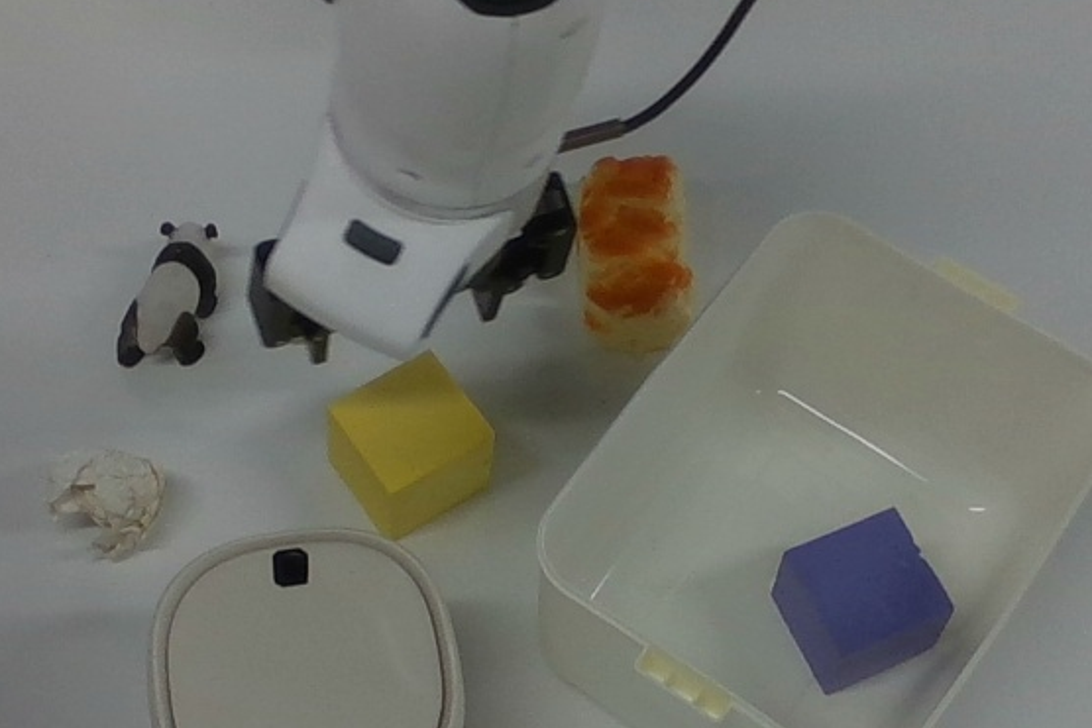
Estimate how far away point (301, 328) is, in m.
0.805
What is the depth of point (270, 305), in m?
0.759
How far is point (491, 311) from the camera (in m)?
0.850
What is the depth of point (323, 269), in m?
0.644
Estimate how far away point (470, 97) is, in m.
0.556
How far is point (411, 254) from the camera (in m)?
0.643
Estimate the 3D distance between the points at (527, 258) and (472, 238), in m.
0.175
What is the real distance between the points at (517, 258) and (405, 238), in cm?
18.1
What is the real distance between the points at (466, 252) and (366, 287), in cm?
3.9
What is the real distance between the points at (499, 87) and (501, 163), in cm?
6.2
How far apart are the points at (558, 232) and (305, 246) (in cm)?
16.3
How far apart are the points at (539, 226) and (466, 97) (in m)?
0.225
